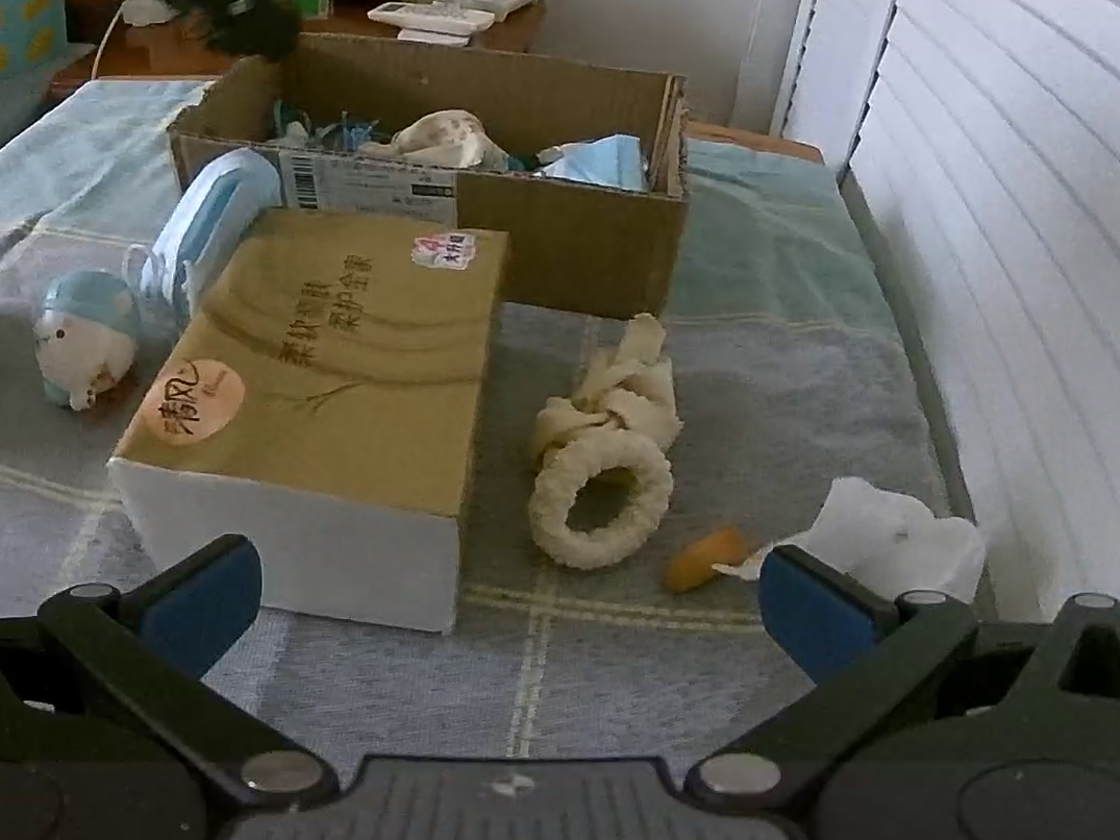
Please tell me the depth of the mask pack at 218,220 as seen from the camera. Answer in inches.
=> 10.3 in
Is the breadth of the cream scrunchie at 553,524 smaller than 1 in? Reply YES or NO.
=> NO
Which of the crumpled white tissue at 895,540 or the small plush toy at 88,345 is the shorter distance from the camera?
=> The crumpled white tissue
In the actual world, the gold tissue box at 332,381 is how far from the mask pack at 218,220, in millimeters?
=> 94 mm
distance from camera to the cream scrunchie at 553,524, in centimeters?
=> 23.3 cm
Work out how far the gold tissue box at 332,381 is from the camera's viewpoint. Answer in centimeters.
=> 21.0 cm
